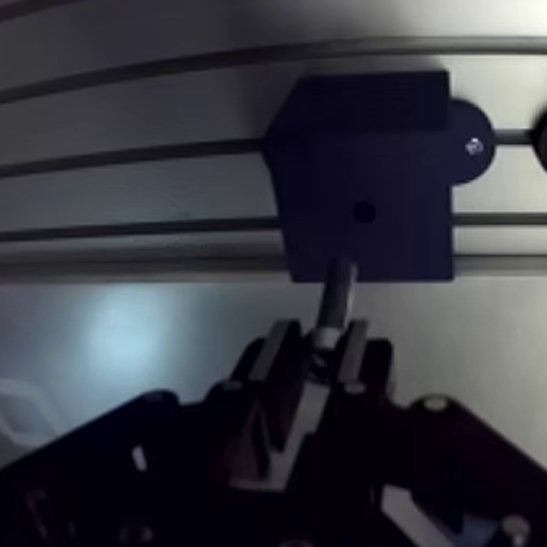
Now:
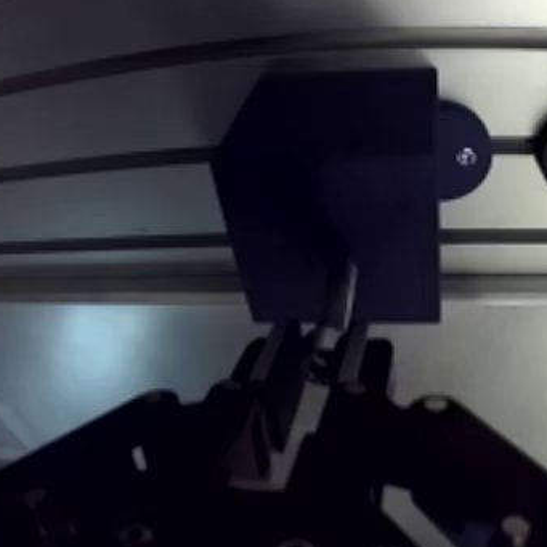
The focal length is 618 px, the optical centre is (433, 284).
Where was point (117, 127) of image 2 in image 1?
[170, 120]
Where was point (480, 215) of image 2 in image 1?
[486, 200]
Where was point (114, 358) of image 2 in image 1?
[151, 338]
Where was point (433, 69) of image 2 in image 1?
[446, 72]
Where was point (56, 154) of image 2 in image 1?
[111, 145]
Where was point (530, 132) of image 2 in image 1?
[528, 126]
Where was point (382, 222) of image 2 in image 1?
[405, 191]
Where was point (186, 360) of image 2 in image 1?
[219, 338]
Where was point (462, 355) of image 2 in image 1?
[471, 331]
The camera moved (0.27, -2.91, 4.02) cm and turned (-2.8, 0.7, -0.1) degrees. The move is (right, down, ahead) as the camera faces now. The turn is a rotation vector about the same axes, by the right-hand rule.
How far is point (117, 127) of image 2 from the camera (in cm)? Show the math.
In image 1: (170, 120)
Lens distortion: too large to triangulate
Depth: about 25.2 cm
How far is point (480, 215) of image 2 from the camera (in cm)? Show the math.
In image 1: (486, 200)
Lens distortion: small
Corrected for the turn = (486, 200) rotated by (2.8, -0.7, 0.1) degrees = (479, 169)
Disparity in y = 169 - 215 = -46 px
Pixels from centre = 169 - 284 = -115 px
Depth = (focal length * move down - pixels from centre * move ahead) / disparity = (618 * (-2.91) - (-115) * 4.02) / (-46) = (-1798.38 - (-462.3)) / (-46) = -1336.08 / (-46) = 29.0 cm
